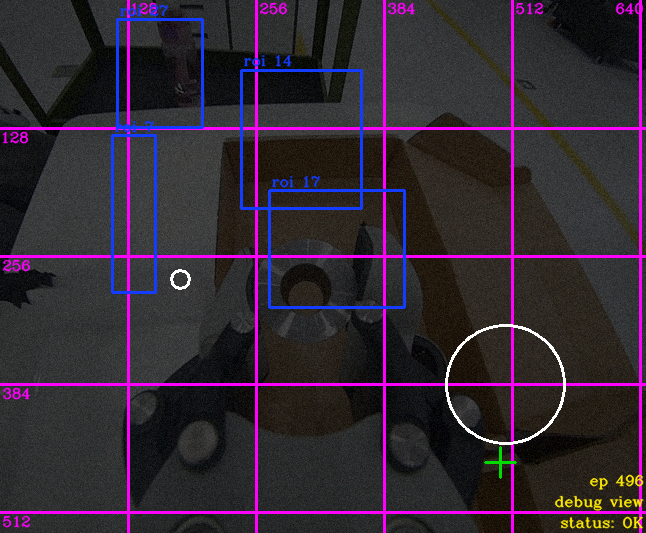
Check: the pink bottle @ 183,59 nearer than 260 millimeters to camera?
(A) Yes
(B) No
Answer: (B) No
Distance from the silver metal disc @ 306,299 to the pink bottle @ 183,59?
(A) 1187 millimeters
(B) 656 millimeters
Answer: (B) 656 millimeters
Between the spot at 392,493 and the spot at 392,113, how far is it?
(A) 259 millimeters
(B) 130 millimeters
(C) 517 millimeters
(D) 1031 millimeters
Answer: (C) 517 millimeters
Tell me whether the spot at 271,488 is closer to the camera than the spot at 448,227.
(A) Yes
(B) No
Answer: (A) Yes
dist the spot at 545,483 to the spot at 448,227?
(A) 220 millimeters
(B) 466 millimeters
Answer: (A) 220 millimeters
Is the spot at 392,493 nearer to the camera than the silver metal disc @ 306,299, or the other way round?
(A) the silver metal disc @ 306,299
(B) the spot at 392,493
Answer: (B) the spot at 392,493
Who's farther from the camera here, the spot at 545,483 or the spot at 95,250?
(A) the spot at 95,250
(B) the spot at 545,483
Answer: (A) the spot at 95,250
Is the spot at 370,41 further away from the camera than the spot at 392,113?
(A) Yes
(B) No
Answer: (A) Yes
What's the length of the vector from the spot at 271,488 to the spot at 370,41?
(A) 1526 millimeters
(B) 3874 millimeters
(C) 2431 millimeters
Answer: (C) 2431 millimeters
